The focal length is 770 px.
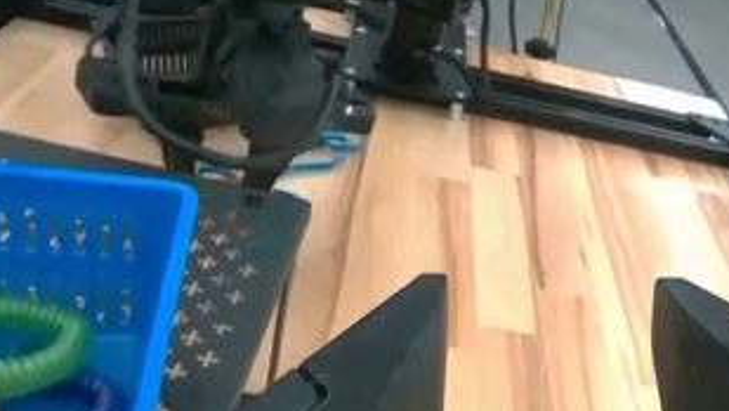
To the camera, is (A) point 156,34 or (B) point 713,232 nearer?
(A) point 156,34

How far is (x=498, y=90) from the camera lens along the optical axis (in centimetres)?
80.0

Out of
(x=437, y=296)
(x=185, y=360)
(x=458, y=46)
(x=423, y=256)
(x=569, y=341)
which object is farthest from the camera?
(x=458, y=46)

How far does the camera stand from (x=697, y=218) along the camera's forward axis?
67.8cm

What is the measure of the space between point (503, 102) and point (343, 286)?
1.082 feet

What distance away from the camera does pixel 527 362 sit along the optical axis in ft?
1.610

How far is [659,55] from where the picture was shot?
139.38 inches

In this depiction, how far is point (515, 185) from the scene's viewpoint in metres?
0.670

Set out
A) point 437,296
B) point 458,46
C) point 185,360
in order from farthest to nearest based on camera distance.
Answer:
point 458,46, point 185,360, point 437,296

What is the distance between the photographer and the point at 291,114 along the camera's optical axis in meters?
0.445

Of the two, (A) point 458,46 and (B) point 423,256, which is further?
(A) point 458,46

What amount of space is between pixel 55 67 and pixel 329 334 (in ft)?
1.238

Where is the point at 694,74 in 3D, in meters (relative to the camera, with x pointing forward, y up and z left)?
(3.271, 0.594, -1.498)

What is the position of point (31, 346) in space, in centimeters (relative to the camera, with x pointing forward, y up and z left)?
(24.8, -4.1, 9.7)

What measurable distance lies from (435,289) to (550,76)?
31.60 inches

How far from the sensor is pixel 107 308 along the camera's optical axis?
0.267 m

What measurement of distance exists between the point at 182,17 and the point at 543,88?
0.481 meters

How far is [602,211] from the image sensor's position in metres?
0.658

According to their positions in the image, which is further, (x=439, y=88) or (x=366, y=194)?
(x=439, y=88)

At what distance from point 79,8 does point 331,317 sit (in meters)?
0.451

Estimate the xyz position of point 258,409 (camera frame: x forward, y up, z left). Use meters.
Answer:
(0.069, -0.018, 0.009)

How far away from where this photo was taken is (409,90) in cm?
74.3

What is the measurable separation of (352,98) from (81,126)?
0.226m
